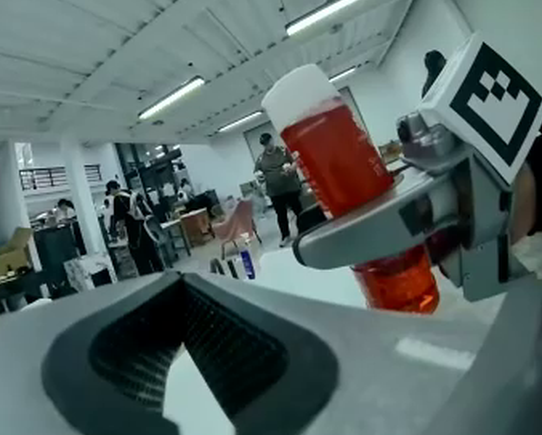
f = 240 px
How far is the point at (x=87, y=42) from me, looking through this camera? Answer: 137 centimetres
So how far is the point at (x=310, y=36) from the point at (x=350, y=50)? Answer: 188 centimetres
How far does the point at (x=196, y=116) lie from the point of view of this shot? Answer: 439 centimetres
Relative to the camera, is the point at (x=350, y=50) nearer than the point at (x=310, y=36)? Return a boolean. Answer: False
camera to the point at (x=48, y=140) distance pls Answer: 235 centimetres
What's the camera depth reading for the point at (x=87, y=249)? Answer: 282 centimetres
